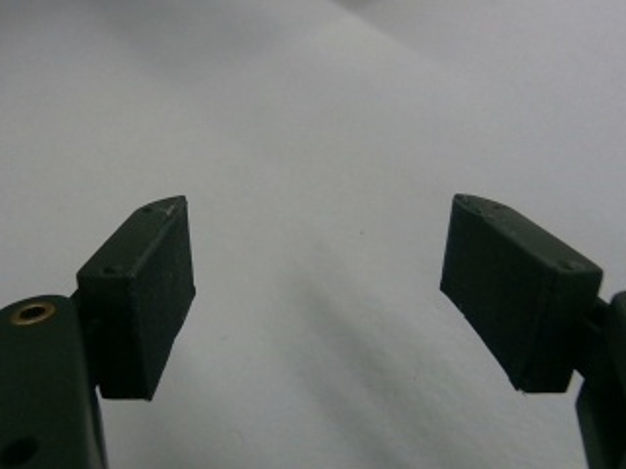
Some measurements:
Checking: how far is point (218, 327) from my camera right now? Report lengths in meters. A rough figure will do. 0.15 meters.
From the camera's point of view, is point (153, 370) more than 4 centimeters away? Yep.
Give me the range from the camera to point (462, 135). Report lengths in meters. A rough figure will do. 0.20 meters.
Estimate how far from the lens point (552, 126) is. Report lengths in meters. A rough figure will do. 0.20 meters.
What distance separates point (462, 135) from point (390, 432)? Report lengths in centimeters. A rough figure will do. 13 centimeters.
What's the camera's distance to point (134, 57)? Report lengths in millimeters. 229 millimeters.
